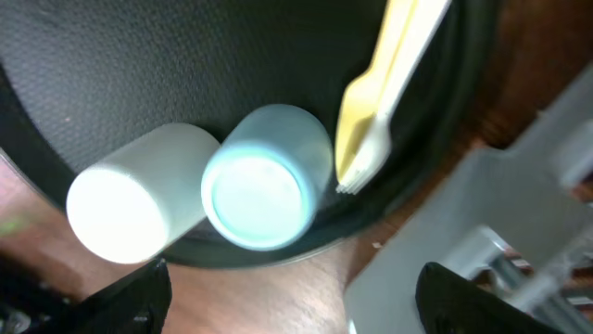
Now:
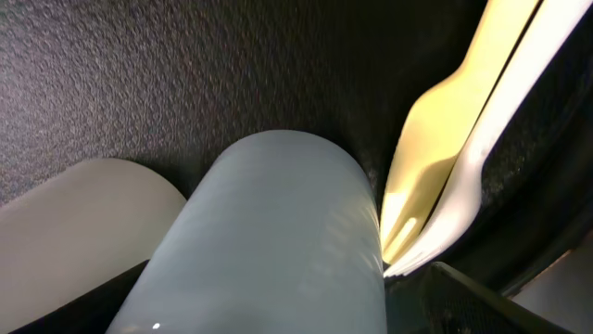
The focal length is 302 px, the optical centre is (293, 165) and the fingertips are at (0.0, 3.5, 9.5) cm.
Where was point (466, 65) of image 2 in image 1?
[371, 66]
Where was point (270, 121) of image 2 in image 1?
[271, 99]
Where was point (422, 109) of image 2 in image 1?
[350, 90]
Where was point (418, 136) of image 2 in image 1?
[350, 105]
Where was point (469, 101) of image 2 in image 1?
[375, 86]
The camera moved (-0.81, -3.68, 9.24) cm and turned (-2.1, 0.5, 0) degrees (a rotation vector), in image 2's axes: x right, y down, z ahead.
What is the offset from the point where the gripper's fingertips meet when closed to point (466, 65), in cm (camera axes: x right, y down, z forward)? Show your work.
In image 1: (371, 66)
Lens distortion: small
Without the rotation = (371, 66) rotated by (2.1, -0.5, 0) degrees = (369, 54)
Disparity in x = 369 - 466 = -97 px
Pixels from centre = 369 - 293 = 76 px
Depth = (focal length * move right - pixels from centre * move ahead) / disparity = (302 * (-0.81) - 76 * 9.24) / (-97) = (-244.62 - 702.24) / (-97) = -946.86 / (-97) = 9.8 cm
Right of the camera = (x - centre x) * depth / focal length = (466 - 293) * 9.8 / 302 = 5.6 cm
Down from the camera = (y - centre y) * depth / focal length = (65 - 165) * 9.8 / 302 = -3.2 cm
Offset = (right, down, depth) - fingertips = (5.6, -3.2, 9.8) - (0.0, 3.5, 9.5) = (5.6, -6.7, 0.3) cm
Between the fingers? no
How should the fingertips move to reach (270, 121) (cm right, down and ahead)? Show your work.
In image 1: (271, 99)
Lens distortion: small
Without the rotation = (271, 99) rotated by (2.1, -0.5, 0) degrees = (268, 87)
Disparity in y = 87 - 121 = -34 px
Pixels from centre = 87 - 165 = -78 px
Depth = (focal length * move down - pixels from centre * move ahead) / disparity = (302 * (-3.68) - (-78) * 9.24) / (-34) = (-1111.36 - (-720.72)) / (-34) = -390.64 / (-34) = 11.5 cm
Right of the camera = (x - centre x) * depth / focal length = (270 - 293) * 11.5 / 302 = -0.9 cm
Down from the camera = (y - centre y) * depth / focal length = (121 - 165) * 11.5 / 302 = -1.7 cm
Offset = (right, down, depth) - fingertips = (-0.9, -1.7, 11.5) - (0.0, 3.5, 9.5) = (-0.9, -5.2, 2.0) cm
Between the fingers? no
